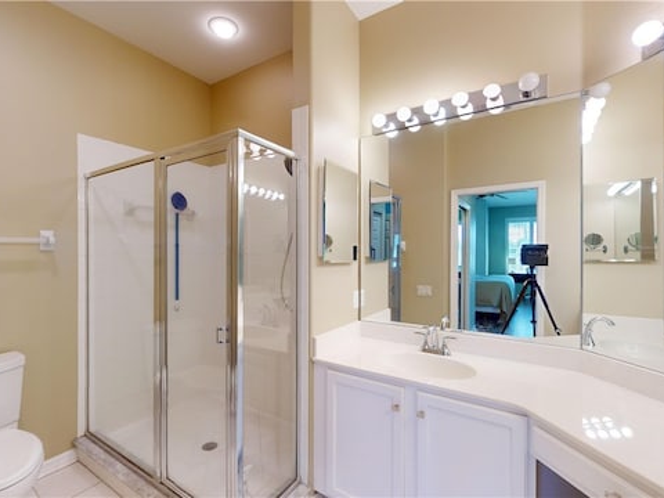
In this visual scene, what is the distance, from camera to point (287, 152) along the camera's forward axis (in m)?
1.66

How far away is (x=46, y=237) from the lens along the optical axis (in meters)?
1.80

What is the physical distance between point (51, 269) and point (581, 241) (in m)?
2.96

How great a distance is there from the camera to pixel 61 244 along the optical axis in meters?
1.88

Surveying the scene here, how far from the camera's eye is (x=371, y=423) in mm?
1502

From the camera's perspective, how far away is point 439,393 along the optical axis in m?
1.35

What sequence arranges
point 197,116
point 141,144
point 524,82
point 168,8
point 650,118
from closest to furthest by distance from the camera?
1. point 650,118
2. point 524,82
3. point 168,8
4. point 141,144
5. point 197,116

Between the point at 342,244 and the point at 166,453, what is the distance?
155 cm

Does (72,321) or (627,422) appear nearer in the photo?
(627,422)

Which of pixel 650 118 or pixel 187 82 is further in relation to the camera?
pixel 187 82

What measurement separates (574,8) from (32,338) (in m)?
3.44

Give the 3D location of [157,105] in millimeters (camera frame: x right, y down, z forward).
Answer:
(-1408, -1142, 2412)

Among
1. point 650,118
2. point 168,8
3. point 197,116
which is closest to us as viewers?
point 650,118

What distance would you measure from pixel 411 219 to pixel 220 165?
46.1 inches

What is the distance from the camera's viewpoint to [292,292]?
172cm

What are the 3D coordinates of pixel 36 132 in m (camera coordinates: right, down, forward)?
(-1.77, -0.70, 1.76)

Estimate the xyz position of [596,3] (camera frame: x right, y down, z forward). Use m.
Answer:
(1.25, -1.17, 1.56)

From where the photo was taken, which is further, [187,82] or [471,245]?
[187,82]

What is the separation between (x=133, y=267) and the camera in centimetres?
202

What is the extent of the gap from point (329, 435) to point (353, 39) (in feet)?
7.90

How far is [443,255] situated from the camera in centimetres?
191

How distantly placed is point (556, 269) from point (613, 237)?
0.85 feet

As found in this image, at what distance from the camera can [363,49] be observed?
2.14 metres
